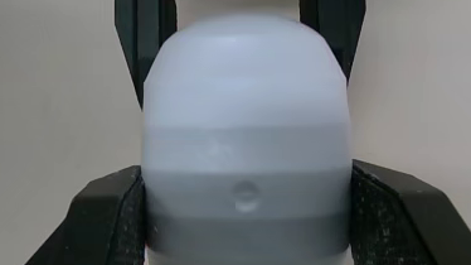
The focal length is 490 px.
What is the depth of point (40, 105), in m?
0.207
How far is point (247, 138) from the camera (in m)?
0.086
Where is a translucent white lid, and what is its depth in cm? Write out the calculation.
Pixel: (246, 129)
Edge pixels: (142, 168), (350, 173)
Apparent size = √((350 − 142)² + (173 − 168)²) = 208 px
Physical size ≈ 3.9 cm
Distance = focal length × physical size / apparent size = 490 × 3.9 / 208 = 9.2 cm
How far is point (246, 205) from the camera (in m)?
0.086
